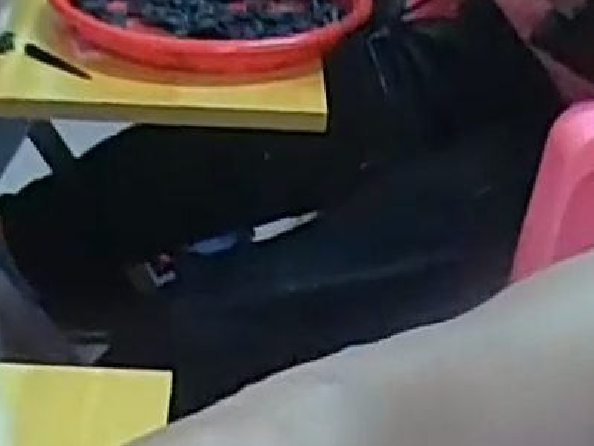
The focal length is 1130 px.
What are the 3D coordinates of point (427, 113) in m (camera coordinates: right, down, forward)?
(0.106, -0.089, 0.920)

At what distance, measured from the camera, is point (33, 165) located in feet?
3.904

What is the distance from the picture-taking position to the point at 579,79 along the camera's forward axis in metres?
0.807

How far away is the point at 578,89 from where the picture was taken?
0.819m

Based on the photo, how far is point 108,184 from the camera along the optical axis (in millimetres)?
1190

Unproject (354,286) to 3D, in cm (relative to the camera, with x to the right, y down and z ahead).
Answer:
(4.1, 4.5, 80.5)

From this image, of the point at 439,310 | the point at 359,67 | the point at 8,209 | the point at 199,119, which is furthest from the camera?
the point at 8,209

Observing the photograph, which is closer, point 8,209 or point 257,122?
point 257,122

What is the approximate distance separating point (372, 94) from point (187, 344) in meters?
0.421

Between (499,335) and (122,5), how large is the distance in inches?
25.20

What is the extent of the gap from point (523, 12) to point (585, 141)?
140 mm

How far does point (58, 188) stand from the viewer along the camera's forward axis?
120.4cm

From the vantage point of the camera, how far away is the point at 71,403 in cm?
45.7

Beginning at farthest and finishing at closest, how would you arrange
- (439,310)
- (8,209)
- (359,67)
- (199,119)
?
1. (8,209)
2. (359,67)
3. (439,310)
4. (199,119)

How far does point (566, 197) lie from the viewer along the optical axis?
76.1 centimetres

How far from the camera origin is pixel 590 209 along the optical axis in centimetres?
78.4

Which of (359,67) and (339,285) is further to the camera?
(359,67)

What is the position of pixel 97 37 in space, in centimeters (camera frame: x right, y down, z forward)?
(-14.2, -13.2, 81.2)

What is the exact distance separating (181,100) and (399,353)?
1.644ft

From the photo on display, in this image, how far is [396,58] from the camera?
104.9 centimetres

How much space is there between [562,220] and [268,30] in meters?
0.249

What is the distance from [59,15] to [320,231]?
0.809ft
